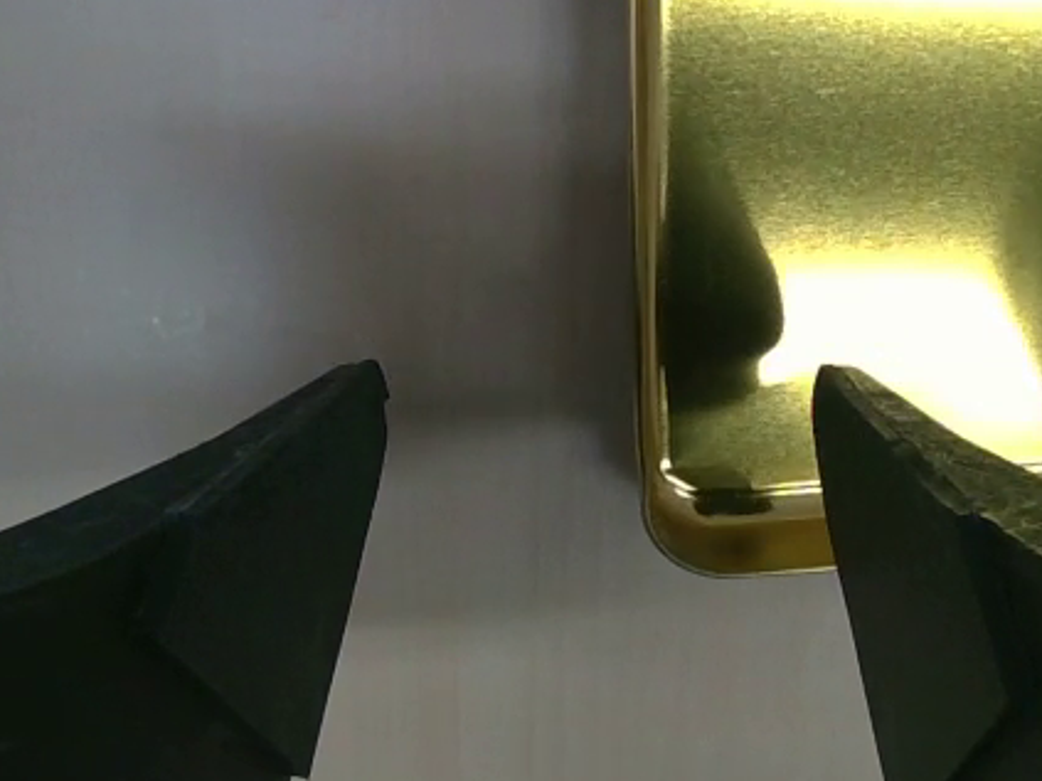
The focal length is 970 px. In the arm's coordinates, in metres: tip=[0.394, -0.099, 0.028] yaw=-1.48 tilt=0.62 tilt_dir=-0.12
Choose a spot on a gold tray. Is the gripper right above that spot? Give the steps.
Gold tray: at (1030, 129)
Going straight down, the gripper lands at: (591, 361)
Gap right in the picture ~ 0.071 m
Gap up in the picture ~ 0.036 m
Picture right, in the arm's axes = (cos(yaw), sin(yaw)) = (cos(-1.48), sin(-1.48)) = (0.091, -0.996)
Picture up, in the arm's axes = (-sin(yaw), cos(yaw)) = (0.996, 0.091)
Move = gap right * picture right + gap up * picture up = 0.071 * (0.091, -0.996) + 0.036 * (0.996, 0.091) = (0.042, -0.067) m
Target = tip + move = (0.394, -0.099) + (0.042, -0.067) = (0.436, -0.166) m
Length of the move = sqrt(0.042**2 + (-0.067)**2) = 0.079 m
Lined up (within 0.02 m)? 0.079 >= 0.02, so no
